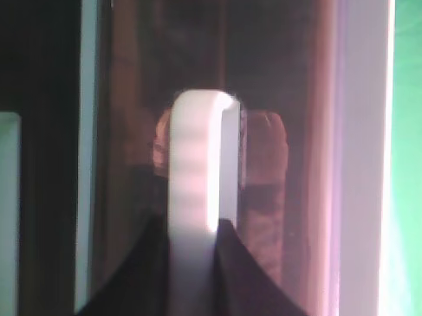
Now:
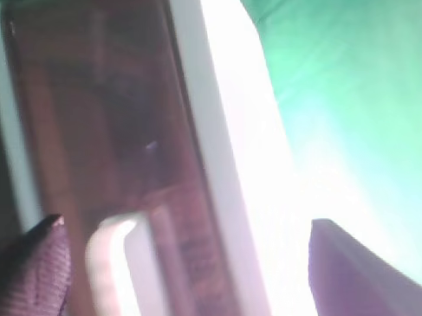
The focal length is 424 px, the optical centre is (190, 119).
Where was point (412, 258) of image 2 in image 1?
out of view
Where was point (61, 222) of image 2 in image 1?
on the gripper
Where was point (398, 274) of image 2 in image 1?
on the gripper
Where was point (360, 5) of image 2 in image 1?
out of view
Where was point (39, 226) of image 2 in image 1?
on the gripper
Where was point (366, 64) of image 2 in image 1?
out of view
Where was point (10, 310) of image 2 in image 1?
on the gripper
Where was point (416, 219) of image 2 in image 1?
out of view
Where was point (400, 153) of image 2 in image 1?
out of view
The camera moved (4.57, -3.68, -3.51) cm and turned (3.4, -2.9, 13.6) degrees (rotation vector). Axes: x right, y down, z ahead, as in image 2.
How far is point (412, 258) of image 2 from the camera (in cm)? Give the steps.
Same point in image 1: out of view, so can't triangulate
Estimated depth: about 34.7 cm
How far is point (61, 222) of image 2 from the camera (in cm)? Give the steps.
Same point in image 1: it moves with the camera, so can't triangulate
Estimated depth: about 11.0 cm
